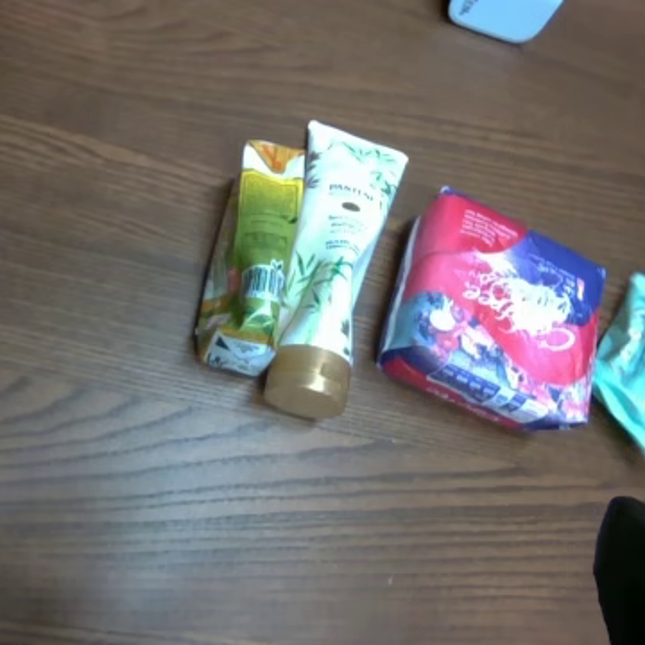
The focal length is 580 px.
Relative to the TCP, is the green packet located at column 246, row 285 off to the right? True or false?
False.

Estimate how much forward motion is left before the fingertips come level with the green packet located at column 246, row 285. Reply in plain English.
21.7 centimeters.

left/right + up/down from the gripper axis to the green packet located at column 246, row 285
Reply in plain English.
Go 1.8 centimeters to the left and 4.6 centimeters down.

